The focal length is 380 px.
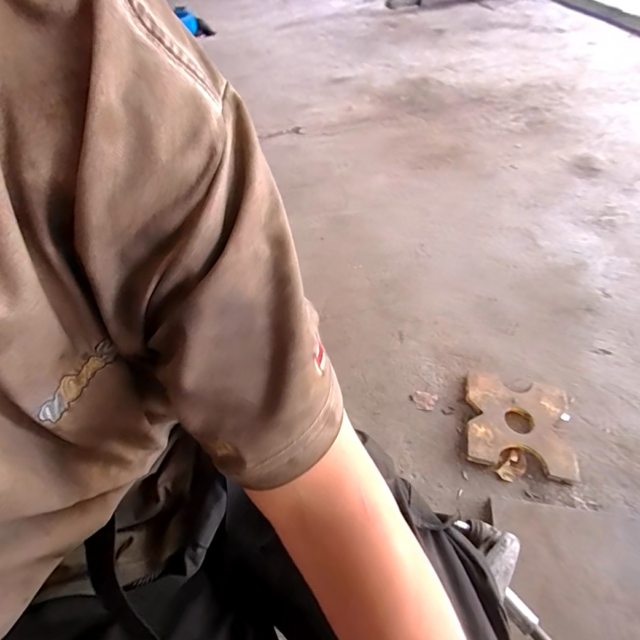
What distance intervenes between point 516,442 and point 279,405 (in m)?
0.660

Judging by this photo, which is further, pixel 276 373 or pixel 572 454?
pixel 572 454

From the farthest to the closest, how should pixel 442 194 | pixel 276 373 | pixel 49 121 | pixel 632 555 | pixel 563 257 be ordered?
pixel 442 194
pixel 563 257
pixel 632 555
pixel 276 373
pixel 49 121

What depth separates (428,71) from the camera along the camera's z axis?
1889mm

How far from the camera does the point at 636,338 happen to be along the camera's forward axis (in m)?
0.849

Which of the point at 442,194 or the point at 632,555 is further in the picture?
the point at 442,194

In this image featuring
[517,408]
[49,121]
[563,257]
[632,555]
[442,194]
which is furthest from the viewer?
[442,194]

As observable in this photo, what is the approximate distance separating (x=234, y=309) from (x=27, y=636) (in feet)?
1.057

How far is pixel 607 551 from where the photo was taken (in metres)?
0.582

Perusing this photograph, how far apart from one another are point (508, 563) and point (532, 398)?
347 millimetres

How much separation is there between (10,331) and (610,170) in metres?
1.641

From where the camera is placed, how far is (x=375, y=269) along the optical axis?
1.013m

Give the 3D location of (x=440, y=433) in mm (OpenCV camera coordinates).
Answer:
(230, 217, 726)

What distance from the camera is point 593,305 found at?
0.907 m

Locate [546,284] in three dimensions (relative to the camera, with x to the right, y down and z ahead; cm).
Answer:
(56.7, -8.8, 95.5)

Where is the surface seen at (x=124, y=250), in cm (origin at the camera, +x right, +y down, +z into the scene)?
(-8.3, -3.0, 16.2)

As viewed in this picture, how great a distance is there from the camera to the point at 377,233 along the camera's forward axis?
1121 mm

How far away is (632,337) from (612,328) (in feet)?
0.139

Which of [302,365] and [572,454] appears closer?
[302,365]

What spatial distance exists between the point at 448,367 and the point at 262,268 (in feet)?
2.314

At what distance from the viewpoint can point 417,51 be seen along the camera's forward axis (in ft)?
6.612

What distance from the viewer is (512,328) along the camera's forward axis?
2.865 feet

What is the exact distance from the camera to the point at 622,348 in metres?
0.833
